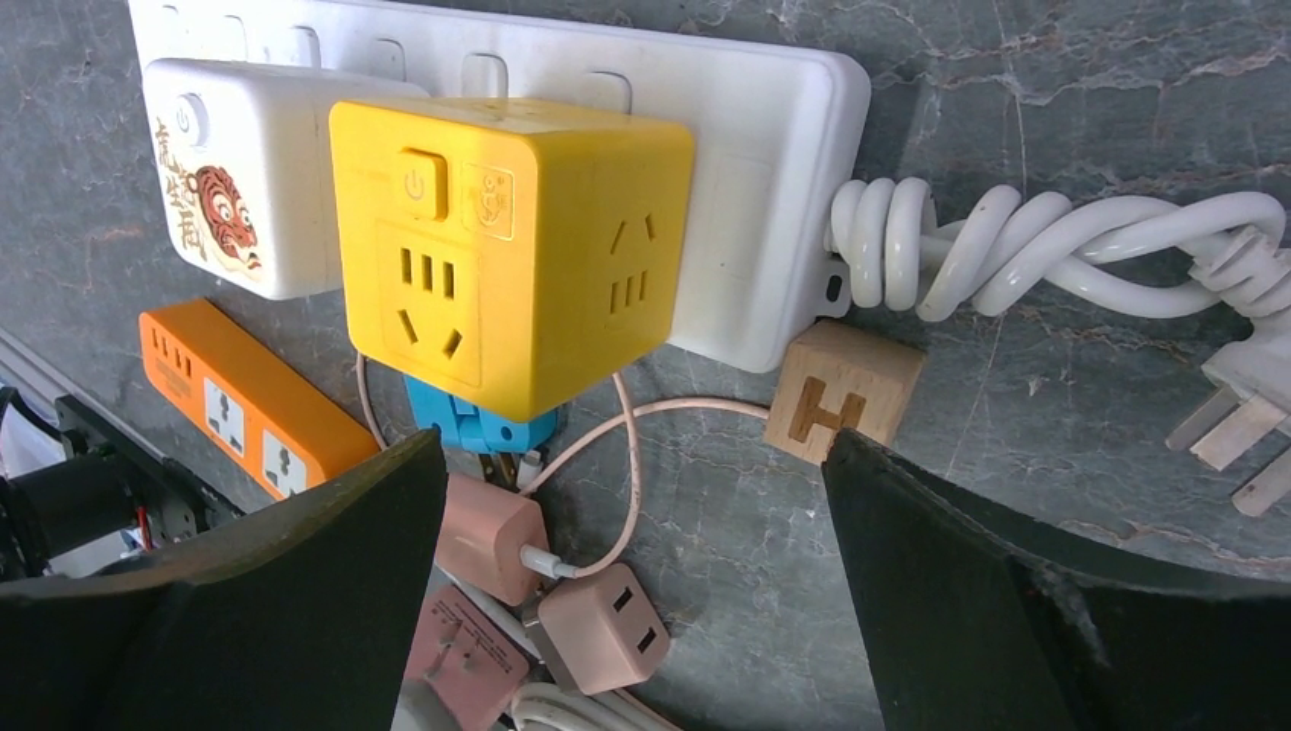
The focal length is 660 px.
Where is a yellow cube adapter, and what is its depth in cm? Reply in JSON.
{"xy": [513, 198], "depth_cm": 12.0}
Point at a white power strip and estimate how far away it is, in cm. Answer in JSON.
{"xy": [768, 102], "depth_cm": 14.9}
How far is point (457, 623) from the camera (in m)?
0.310
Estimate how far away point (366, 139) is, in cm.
13.5
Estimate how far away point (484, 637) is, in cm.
30.8
